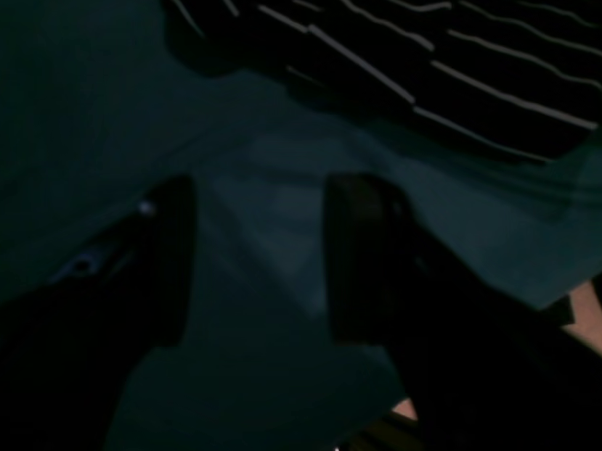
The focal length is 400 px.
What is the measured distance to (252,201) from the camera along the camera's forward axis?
0.229 meters

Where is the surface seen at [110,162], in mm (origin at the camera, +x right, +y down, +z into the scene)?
(-114, -38, 229)

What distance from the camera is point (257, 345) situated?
20.5 cm

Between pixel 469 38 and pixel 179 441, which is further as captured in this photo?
pixel 469 38

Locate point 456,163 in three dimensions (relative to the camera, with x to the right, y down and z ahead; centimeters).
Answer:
(9.3, -3.7, 24.6)

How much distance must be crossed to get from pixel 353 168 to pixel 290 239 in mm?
58

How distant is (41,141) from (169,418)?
179mm

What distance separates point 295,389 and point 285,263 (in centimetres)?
6.6

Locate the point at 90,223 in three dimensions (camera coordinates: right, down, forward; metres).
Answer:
(-0.121, -0.001, 0.217)

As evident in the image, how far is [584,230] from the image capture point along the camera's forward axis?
24.0 cm

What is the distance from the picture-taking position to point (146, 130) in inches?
9.35

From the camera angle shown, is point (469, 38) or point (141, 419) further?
point (469, 38)

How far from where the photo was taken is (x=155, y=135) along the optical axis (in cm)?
23.7

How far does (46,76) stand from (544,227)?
31.9 cm

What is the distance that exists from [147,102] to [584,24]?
0.940ft

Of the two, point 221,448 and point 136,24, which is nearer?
point 221,448

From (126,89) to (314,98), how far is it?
11.9 cm

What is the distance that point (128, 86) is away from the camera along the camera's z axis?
24.6 centimetres

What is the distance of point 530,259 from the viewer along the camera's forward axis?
232mm

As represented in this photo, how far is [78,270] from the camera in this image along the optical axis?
2.76 inches

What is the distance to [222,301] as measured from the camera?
0.690 ft
